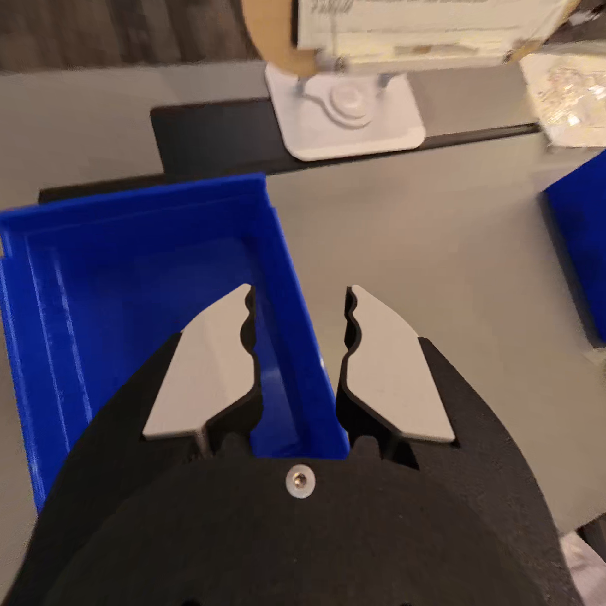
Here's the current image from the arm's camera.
[request] Say the depth of the spot at (x=52, y=299). Report lengths in cm. Roughly is fine.
[reply] 22
[request] What is the depth value of the spot at (x=335, y=361) in cm? Roughly is fine.
[reply] 32
[request] Along the viewing direction, how far away is the spot at (x=311, y=295) in cm? Roughly is fine.
[reply] 33
